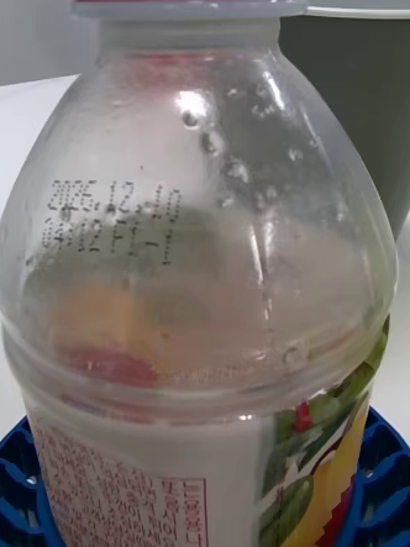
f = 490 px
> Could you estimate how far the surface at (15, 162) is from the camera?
Estimated at 593 mm.
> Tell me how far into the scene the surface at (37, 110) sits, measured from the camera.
Its depth is about 721 mm.
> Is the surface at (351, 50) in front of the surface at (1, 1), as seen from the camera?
yep
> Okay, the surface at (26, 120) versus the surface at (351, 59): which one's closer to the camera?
It's the surface at (351, 59).
